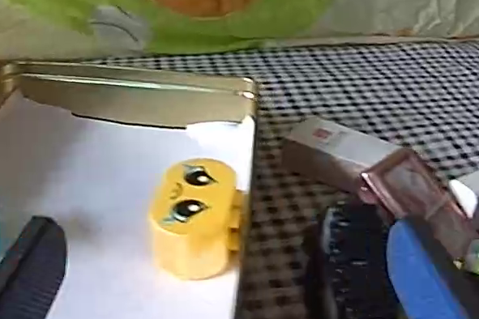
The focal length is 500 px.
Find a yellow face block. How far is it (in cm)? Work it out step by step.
Position in the image: (196, 212)
Edge pixels: (149, 219), (241, 219)
Span in pixels = 241 − 149 = 92 px
Actual span ≈ 4.3 cm
Depth = focal length × actual span ÷ span in pixels = 500 × 4.3 ÷ 92 = 23.4 cm
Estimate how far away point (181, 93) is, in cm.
35.2
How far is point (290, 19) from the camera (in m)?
0.510
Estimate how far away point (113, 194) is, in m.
0.289
